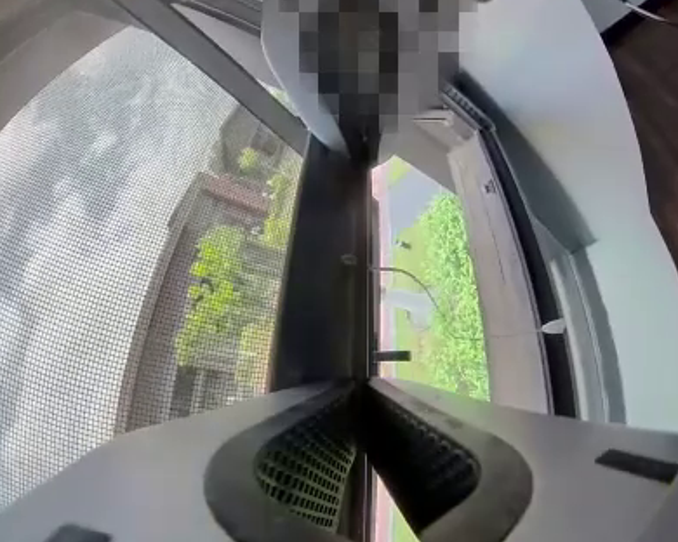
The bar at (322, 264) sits 122 millimeters from the camera.
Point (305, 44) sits 99 millimeters from the camera.
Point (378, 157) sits 144 millimeters from the camera.
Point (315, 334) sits 113 millimeters from the camera.
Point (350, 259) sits 126 millimeters from the camera.
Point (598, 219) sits 634 millimeters from the camera.
